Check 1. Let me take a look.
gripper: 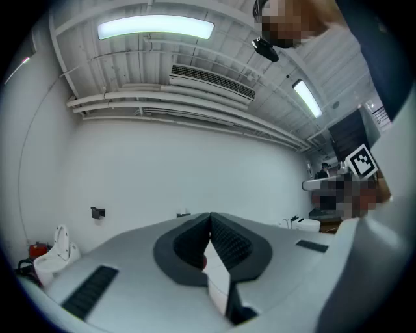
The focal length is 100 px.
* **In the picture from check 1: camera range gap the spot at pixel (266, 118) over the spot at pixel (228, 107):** 0.60m
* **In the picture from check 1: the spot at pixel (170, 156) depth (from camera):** 1.31m
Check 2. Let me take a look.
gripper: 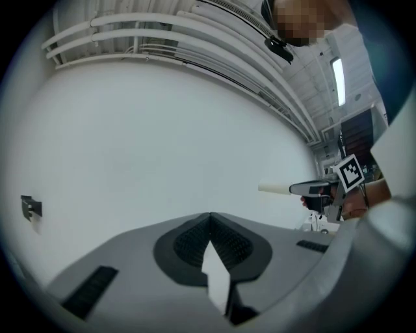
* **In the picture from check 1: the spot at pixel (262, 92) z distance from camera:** 1.31m
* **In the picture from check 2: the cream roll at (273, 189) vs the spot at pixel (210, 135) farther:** The spot at pixel (210, 135)
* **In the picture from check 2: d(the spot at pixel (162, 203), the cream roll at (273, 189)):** 0.48m
